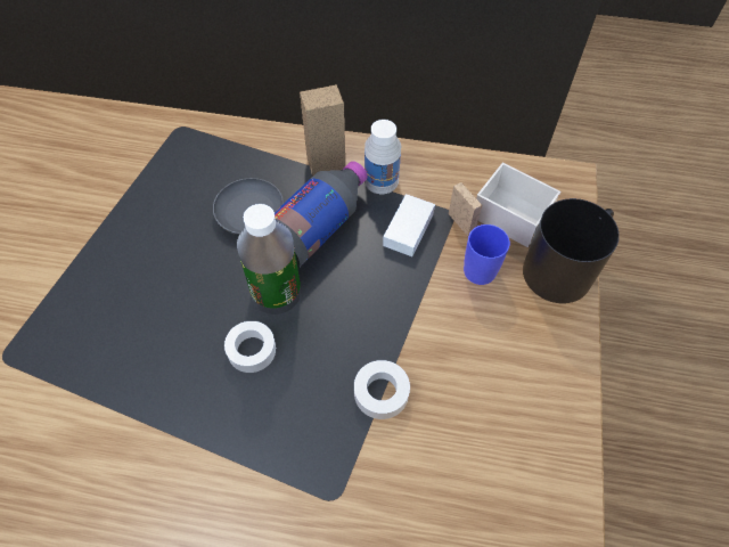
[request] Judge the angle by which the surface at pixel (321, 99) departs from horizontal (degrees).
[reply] 0 deg.
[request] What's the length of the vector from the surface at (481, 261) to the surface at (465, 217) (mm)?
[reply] 84mm.
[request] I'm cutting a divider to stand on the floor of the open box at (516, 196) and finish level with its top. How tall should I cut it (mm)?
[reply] 43mm.
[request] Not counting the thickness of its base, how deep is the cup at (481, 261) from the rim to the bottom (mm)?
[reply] 60mm.
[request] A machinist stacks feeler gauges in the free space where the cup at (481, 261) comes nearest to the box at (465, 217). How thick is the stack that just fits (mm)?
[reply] 27mm.
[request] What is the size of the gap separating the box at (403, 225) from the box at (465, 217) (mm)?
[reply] 19mm.
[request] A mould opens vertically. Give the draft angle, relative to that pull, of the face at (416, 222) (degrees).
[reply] 89 deg.
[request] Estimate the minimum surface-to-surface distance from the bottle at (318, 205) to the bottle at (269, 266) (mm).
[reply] 5mm.
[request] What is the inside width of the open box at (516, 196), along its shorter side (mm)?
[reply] 59mm.
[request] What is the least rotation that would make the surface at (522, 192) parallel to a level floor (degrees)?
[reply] 89 deg.
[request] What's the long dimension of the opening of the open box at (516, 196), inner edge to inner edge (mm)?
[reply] 76mm.
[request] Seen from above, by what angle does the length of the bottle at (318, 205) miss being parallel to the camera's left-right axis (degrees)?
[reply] 52 deg.
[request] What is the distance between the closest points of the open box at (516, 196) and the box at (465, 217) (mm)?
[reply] 12mm.
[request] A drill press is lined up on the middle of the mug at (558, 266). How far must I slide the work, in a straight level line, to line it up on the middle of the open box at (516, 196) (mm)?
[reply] 97mm.
